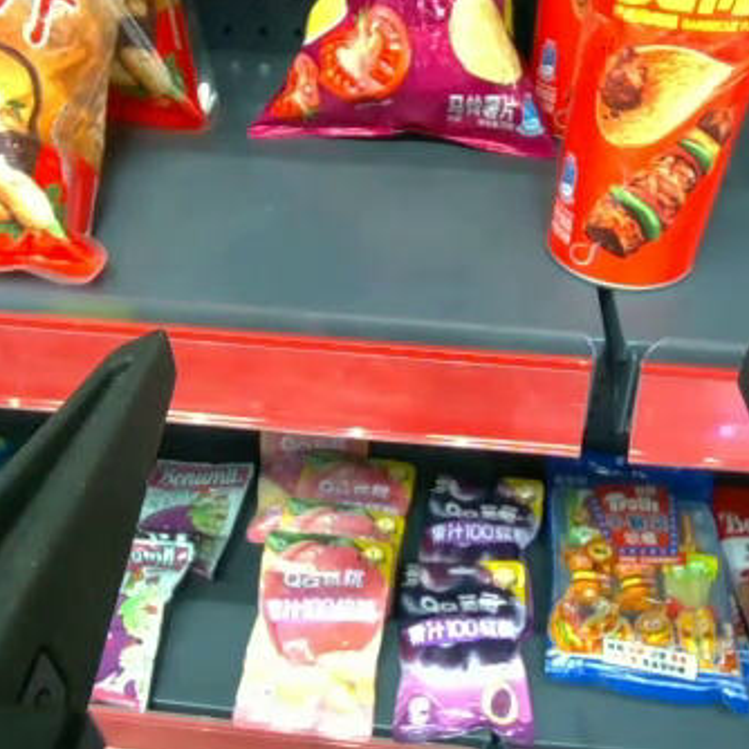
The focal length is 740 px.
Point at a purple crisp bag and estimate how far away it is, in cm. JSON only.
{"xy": [465, 604], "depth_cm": 64.9}
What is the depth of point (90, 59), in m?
0.34
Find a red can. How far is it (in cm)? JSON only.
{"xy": [673, 30], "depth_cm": 25.1}
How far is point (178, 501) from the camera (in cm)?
72.1
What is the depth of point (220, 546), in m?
0.68
